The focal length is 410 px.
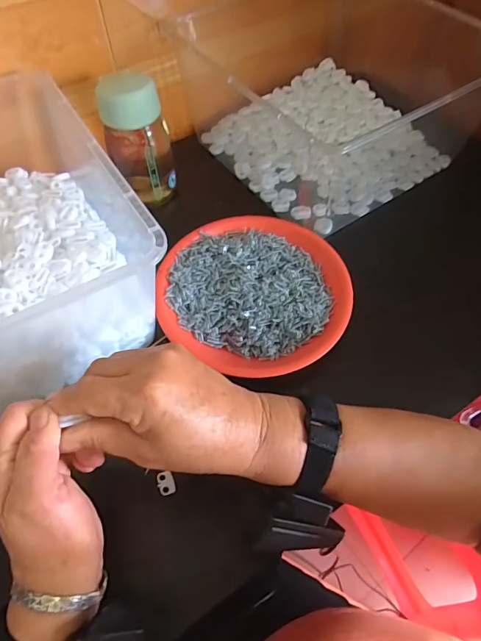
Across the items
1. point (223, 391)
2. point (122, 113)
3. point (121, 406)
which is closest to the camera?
point (121, 406)

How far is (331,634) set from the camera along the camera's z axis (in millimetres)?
352

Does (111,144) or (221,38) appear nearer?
(111,144)

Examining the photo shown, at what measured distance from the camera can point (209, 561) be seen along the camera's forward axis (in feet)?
1.211

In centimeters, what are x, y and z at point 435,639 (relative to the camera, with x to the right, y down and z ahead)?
(17.0, 27.8, 35.8)

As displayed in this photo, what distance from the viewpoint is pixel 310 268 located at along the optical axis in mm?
440

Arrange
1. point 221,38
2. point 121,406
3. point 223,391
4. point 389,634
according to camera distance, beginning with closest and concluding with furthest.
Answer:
point 121,406 → point 223,391 → point 389,634 → point 221,38

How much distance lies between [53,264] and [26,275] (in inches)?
1.02

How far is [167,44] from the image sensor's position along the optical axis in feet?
1.638

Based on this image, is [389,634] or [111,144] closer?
[389,634]

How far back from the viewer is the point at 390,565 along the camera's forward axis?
0.818m

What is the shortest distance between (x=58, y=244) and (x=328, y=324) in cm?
26.8

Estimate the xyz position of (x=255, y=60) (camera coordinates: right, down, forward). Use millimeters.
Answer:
(22, -371, 588)

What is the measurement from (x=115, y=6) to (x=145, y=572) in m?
0.559

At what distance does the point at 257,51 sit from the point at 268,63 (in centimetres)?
2.8

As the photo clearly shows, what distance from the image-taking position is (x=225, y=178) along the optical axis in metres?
0.541

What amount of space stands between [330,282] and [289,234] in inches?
3.03

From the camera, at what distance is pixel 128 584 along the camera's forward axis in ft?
1.126

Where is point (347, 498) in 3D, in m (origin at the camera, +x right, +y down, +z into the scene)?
(0.074, 0.124, 0.286)

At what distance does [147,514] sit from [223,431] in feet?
0.576

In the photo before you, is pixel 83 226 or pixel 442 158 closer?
pixel 83 226

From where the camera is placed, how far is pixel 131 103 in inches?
16.66

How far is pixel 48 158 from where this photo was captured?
1.628 ft
